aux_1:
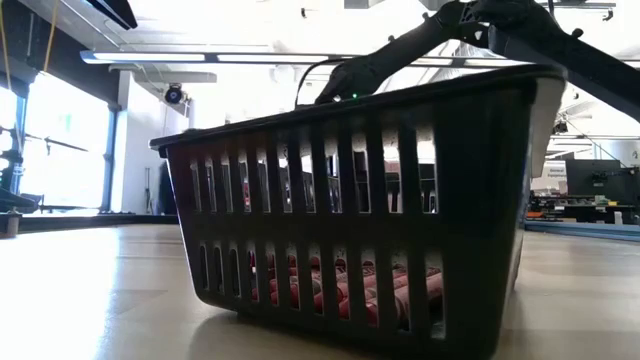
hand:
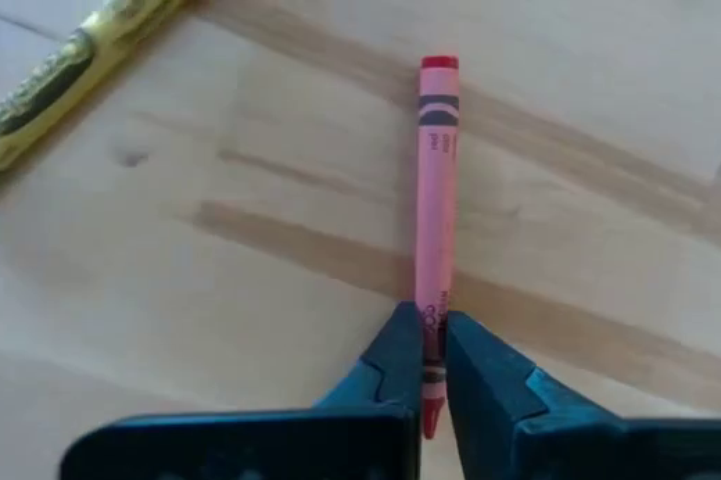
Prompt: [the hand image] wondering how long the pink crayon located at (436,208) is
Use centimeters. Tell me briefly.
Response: Roughly 9.2 centimeters.

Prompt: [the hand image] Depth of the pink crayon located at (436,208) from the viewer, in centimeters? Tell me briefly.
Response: The pink crayon located at (436,208) sits about 10.3 centimeters away.

